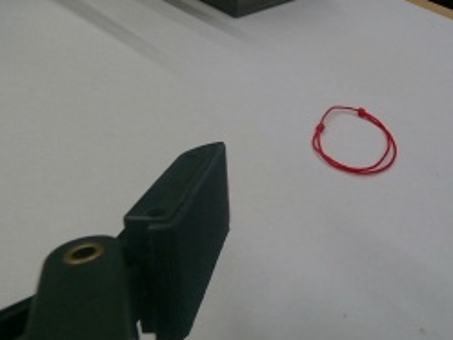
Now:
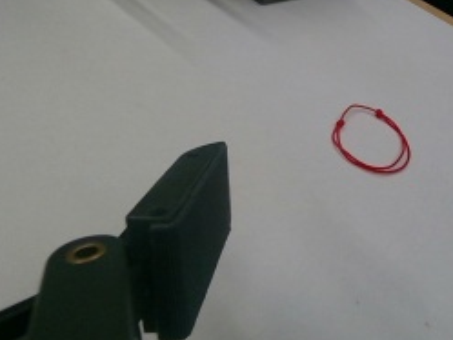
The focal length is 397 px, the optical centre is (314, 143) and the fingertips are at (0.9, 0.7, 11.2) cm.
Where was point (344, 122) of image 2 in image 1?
[325, 125]
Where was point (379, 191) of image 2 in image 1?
[364, 193]
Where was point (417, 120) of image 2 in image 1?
[402, 115]
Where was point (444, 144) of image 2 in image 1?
[433, 136]
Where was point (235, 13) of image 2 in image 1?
[211, 28]
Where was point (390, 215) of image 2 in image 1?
[377, 218]
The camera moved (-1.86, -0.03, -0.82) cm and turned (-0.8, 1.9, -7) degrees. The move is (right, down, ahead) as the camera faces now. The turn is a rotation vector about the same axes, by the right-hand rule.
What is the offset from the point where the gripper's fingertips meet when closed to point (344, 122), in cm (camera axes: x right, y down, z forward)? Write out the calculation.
Match in image 1: (325, 125)
Lens distortion: small
Corrected for the turn = (325, 125) rotated by (0.8, -1.9, 7) degrees = (314, 120)
Parallax in x = 314 − 344 = -30 px
Pixels from centre = 314 − 314 = 0 px
Depth = (focal length × move right − pixels from centre × move ahead) / parallax = (397 × (-1.86) − 0 × (-0.82)) / (-30) = (-738.42 − 0) / (-30) = -738.42 / (-30) = 24.6 cm
Right of the camera = (x − centre x) × depth / focal length = (344 − 314) × 24.6 / 397 = 1.9 cm
Down from the camera = (y − centre y) × depth / focal length = (122 − 143) × 24.6 / 397 = -1.3 cm
From the fingertips = (right, down, depth) − fingertips = (1.9, -1.3, 24.6) − (0.9, 0.7, 11.2) = (1.0, -2.0, 13.4) cm
Would closing now pinch that exact spot? no
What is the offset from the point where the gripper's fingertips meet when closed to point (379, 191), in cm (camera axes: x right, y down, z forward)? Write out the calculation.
Match in image 1: (364, 193)
Lens distortion: small
Corrected for the turn = (364, 193) rotated by (0.8, -1.9, 7) degrees = (345, 192)
Parallax in x = 345 − 379 = -34 px
Pixels from centre = 345 − 314 = 31 px
Depth = (focal length × move right − pixels from centre × move ahead) / parallax = (397 × (-1.86) − 31 × (-0.82)) / (-34) = (-738.42 − (-25.42)) / (-34) = -713 / (-34) = 21.0 cm
Right of the camera = (x − centre x) × depth / focal length = (379 − 314) × 21.0 / 397 = 3.4 cm
Down from the camera = (y − centre y) × depth / focal length = (191 − 143) × 21.0 / 397 = 2.5 cm
From the fingertips = (right, down, depth) − fingertips = (3.4, 2.5, 21.0) − (0.9, 0.7, 11.2) = (2.5, 1.8, 9.8) cm
Would closing now pinch that exact spot? no
